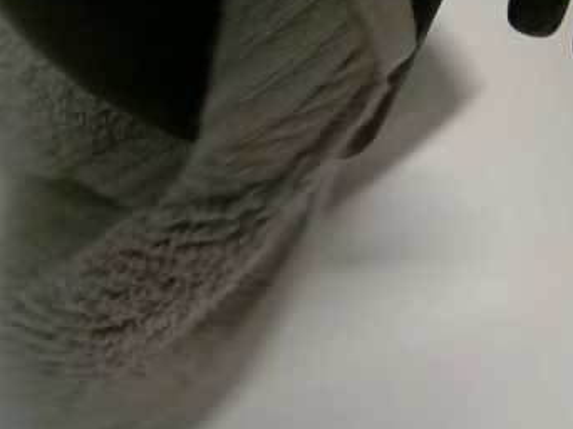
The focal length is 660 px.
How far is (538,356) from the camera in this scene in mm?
376

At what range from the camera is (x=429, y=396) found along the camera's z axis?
1.113ft

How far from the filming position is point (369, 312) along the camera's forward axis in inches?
13.38

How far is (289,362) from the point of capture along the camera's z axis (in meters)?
0.313

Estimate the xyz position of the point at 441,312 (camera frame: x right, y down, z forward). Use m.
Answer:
(0.085, 0.054, 0.358)

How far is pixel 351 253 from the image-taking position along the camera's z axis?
1.133 ft

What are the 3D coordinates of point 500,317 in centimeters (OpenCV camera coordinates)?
(12.3, 6.0, 37.3)

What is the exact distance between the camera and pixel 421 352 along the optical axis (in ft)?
1.135

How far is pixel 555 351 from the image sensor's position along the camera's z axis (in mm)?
381

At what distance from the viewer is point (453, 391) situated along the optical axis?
34.6 centimetres

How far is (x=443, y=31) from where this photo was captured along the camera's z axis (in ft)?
1.356
